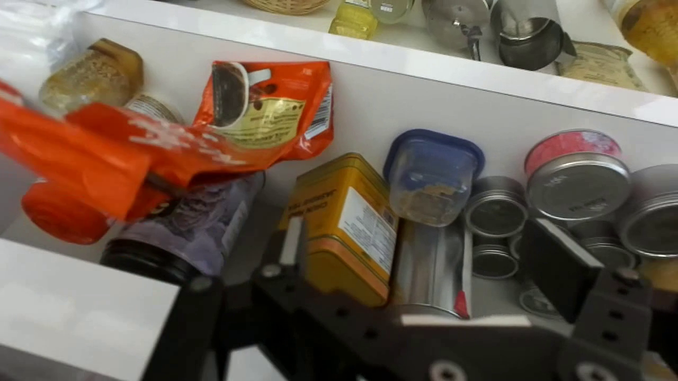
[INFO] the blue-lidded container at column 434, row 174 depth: 0.30 metres
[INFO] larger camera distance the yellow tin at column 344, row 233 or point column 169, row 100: point column 169, row 100
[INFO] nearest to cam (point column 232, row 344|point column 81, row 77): point column 232, row 344
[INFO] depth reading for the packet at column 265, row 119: 0.28 metres
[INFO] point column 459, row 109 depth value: 0.30 metres
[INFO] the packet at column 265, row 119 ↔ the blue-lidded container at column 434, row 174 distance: 0.14 metres
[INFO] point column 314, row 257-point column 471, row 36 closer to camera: point column 314, row 257
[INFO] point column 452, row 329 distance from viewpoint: 0.10 metres
